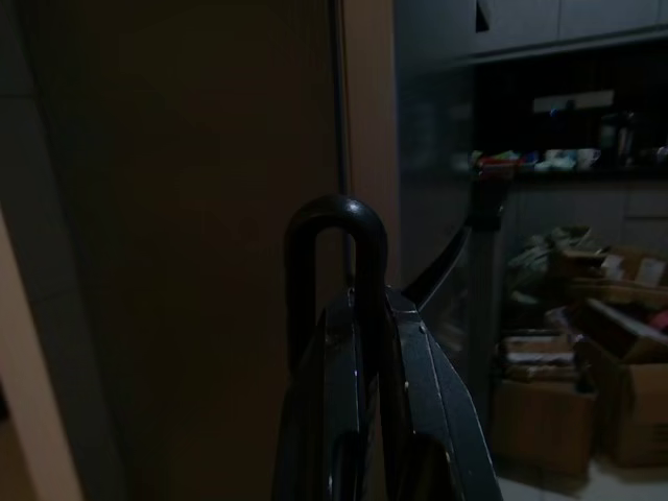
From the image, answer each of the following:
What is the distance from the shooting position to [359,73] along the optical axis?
14.58 inches

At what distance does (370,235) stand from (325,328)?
0.068ft

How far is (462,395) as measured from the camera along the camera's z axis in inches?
2.80

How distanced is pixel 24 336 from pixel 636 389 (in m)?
1.292

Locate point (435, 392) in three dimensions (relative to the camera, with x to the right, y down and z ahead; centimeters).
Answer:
(1.6, 2.4, 6.9)

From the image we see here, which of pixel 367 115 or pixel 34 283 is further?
pixel 34 283

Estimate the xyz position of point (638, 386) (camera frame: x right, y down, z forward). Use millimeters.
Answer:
(751, 349, 1056)

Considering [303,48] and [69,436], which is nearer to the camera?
[303,48]

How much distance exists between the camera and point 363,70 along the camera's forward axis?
36.9cm

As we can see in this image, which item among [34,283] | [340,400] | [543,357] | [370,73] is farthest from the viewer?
[543,357]

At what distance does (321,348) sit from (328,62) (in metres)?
0.349

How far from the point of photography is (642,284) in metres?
1.219

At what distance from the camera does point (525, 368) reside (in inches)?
44.32

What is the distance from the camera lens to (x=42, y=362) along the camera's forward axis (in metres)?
0.576

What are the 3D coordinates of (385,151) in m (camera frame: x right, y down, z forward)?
(0.043, -0.087, 0.386)

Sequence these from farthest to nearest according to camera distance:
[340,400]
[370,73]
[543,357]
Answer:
[543,357] → [370,73] → [340,400]

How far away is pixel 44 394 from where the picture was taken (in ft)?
1.944

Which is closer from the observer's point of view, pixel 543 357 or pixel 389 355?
pixel 389 355

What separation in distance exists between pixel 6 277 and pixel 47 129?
0.203 meters

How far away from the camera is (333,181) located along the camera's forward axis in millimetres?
406

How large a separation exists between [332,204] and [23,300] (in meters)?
0.633

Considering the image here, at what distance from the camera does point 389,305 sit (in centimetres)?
9.4

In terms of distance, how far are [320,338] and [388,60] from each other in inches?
13.19
